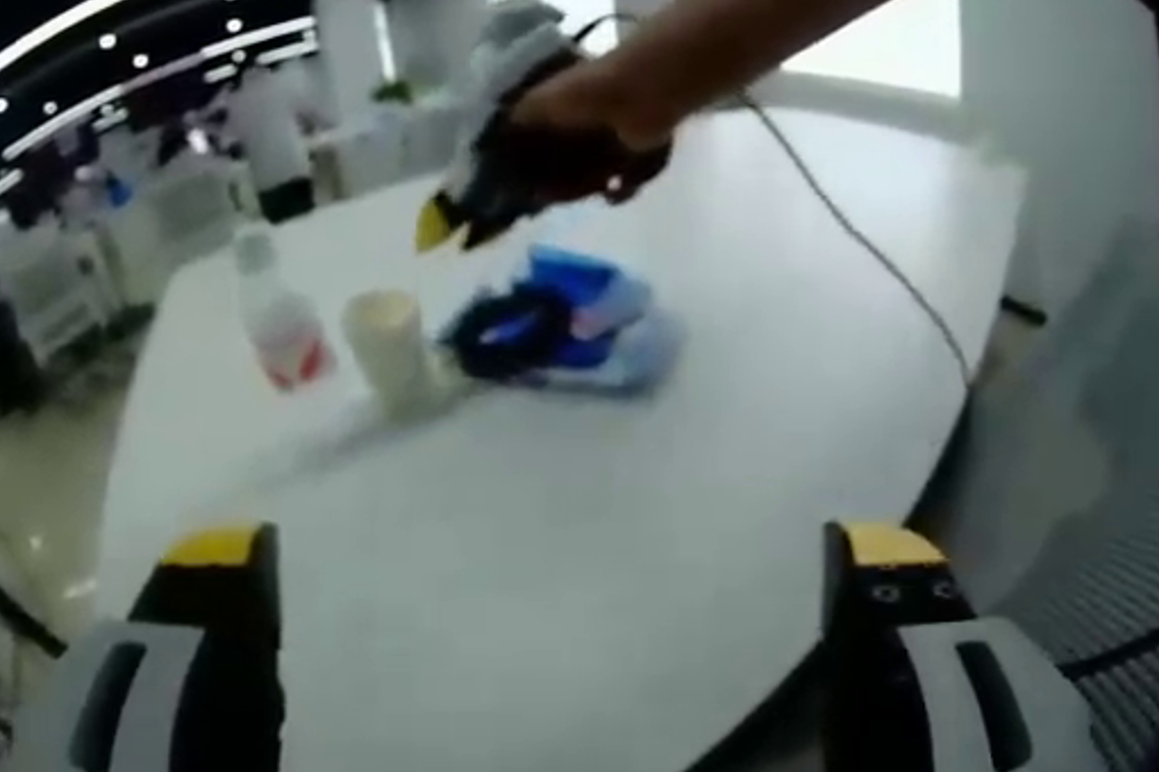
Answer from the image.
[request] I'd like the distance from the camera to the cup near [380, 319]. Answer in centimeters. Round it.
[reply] The camera is 35 centimeters from the cup near [380, 319].
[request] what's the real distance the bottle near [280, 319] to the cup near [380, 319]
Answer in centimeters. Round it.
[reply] The distance is about 8 centimeters.
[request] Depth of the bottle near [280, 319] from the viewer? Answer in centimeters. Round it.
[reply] Close to 30 centimeters.
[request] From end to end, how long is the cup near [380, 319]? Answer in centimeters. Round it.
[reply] 10 centimeters, roughly.
